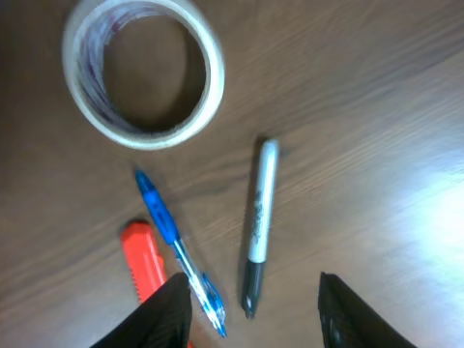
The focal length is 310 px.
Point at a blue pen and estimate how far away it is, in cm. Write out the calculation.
Position in the image: (204, 289)
Edge pixels: (136, 169), (224, 326)
Apparent size = sqrt((224 - 136)^2 + (326 - 169)^2) = 180 px
True size: about 14.2 cm
Depth = focal length * true size / apparent size = 310 * 14.2 / 180 = 24.5 cm
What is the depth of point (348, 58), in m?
0.199
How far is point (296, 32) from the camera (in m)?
0.197
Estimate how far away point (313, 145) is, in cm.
21.4
